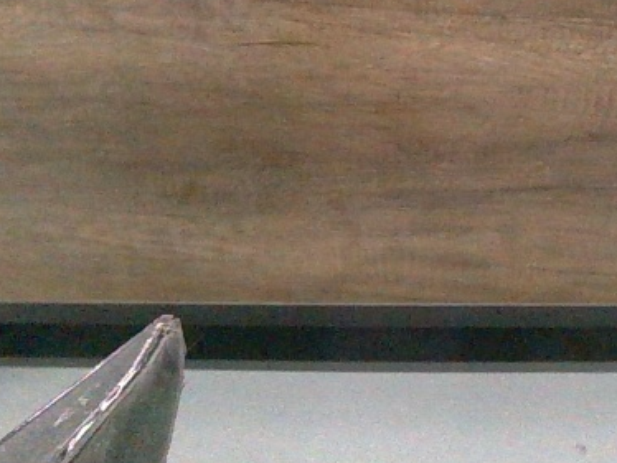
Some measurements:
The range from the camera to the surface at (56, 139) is 25.4 in.
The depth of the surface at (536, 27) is 20.6 in.
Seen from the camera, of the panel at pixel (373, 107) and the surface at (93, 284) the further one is the surface at (93, 284).
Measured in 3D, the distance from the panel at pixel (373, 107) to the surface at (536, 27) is 6.2 in.
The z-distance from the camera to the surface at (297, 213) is 26.0 in.
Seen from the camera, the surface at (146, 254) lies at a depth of 28.1 in.
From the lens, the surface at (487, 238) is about 25.6 in away.
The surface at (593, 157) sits 22.9 in from the camera.
